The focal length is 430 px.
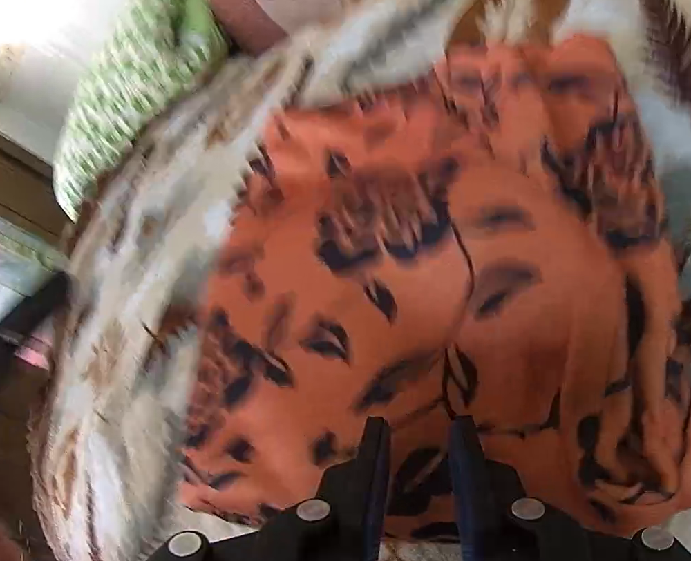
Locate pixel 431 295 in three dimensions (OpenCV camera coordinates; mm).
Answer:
(30, 5, 148)

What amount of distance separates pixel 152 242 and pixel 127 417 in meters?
0.231

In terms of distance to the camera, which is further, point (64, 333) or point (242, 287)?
point (64, 333)

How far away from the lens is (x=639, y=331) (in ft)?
0.348

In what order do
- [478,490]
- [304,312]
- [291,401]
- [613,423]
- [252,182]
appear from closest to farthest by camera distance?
[478,490] < [613,423] < [291,401] < [304,312] < [252,182]

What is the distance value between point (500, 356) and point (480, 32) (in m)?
0.296

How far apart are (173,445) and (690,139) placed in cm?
38.8

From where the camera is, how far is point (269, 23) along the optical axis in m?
0.582

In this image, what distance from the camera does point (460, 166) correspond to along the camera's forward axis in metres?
0.170

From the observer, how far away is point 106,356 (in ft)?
1.532

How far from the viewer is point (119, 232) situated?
639mm

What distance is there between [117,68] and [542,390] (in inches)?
30.74

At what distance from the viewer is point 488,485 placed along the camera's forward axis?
0.078m

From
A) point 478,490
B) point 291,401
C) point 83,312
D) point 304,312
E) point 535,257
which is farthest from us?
point 83,312

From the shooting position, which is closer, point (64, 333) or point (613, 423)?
point (613, 423)

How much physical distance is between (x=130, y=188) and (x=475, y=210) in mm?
672

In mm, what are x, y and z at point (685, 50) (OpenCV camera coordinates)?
(200, -152, 171)

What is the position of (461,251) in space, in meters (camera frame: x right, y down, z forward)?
(0.041, -0.010, 0.147)

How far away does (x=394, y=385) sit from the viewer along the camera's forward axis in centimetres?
14.0

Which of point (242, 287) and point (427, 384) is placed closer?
point (427, 384)

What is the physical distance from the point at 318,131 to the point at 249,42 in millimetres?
479

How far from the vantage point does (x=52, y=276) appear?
14.7 centimetres

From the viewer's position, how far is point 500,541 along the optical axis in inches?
2.53
